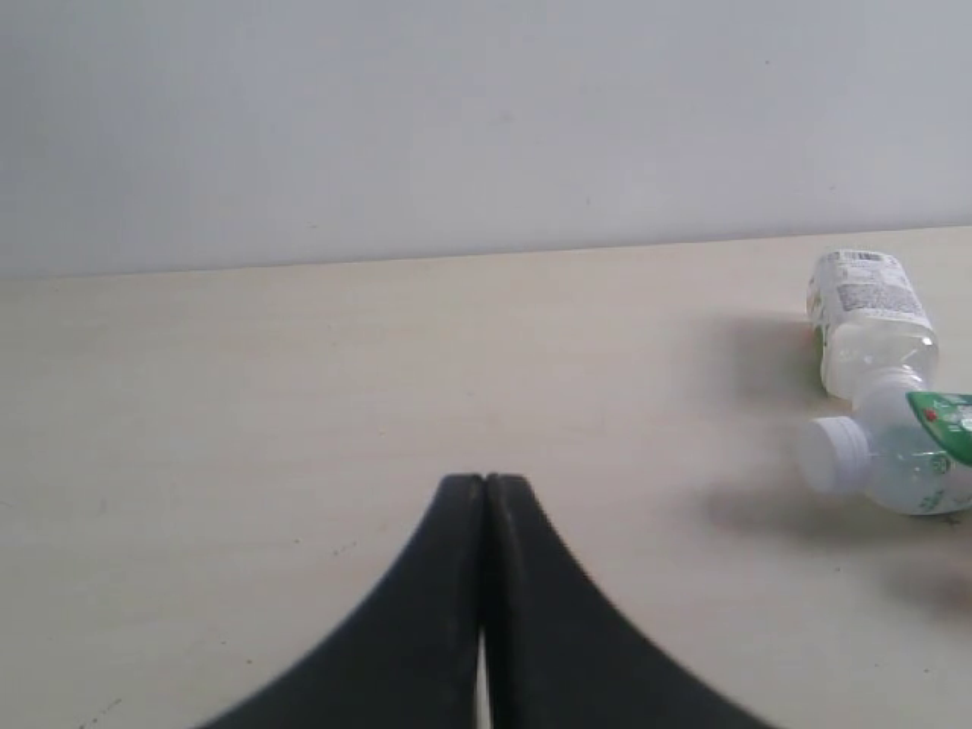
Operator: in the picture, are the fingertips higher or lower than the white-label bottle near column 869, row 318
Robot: lower
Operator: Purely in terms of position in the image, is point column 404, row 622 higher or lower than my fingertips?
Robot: lower
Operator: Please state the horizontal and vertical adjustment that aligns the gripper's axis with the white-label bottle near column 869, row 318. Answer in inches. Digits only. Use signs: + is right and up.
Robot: (+9.4, -3.4)
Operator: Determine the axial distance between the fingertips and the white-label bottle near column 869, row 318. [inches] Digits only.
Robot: 13.5
